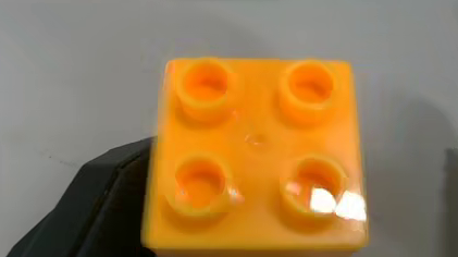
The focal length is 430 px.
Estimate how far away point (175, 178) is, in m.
0.071
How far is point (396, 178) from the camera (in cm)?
10.5
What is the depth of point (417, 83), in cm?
11.8
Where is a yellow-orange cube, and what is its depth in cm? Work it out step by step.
Position in the image: (257, 158)
Edges: (151, 167), (361, 169)
Span in pixels = sqrt((361 - 151)^2 + (169 - 167)^2) = 210 px
Actual span: about 3.6 cm
Distance from the camera = focal length * actual span / span in pixels = 430 * 3.6 / 210 = 7.4 cm
